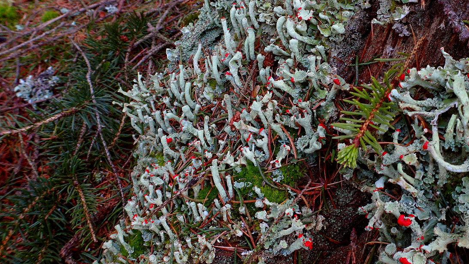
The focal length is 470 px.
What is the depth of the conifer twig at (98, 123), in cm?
37.5
